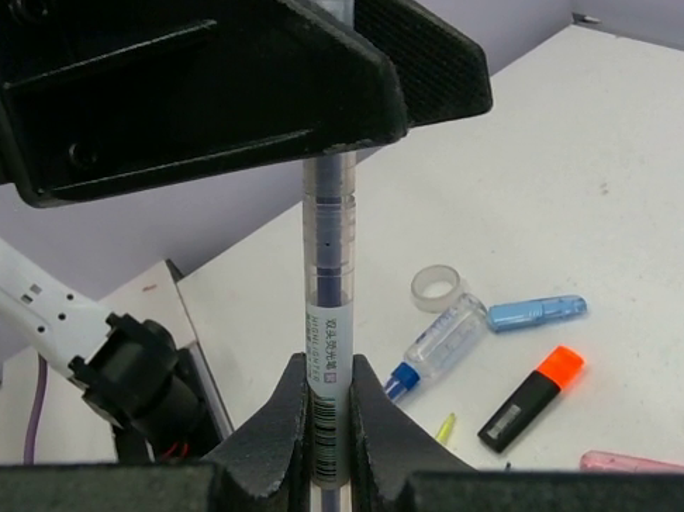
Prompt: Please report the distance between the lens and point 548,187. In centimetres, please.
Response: It's about 62.0 cm away.

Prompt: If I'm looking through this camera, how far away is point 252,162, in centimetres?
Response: Roughly 9.4 cm from the viewpoint.

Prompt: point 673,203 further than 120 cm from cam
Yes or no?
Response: No.

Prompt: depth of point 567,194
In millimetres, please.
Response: Somewhere near 601 mm.

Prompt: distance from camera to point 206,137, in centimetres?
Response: Maybe 9.7 cm.

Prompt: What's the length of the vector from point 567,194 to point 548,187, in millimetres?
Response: Roughly 26 mm.

